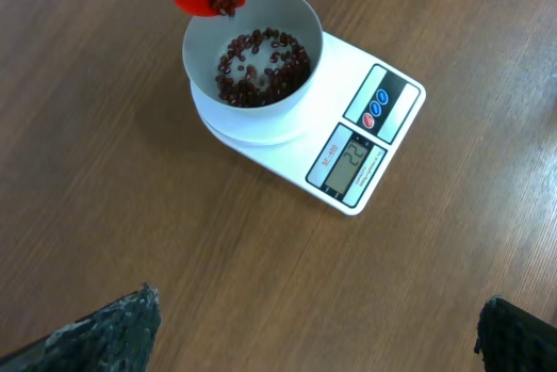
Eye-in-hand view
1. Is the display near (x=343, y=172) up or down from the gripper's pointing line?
down
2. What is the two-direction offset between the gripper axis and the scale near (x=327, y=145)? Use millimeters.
right: 3 mm, then down: 36 mm
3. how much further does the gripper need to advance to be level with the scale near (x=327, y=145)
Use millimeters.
252 mm
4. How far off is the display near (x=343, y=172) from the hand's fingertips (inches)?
9.7 in
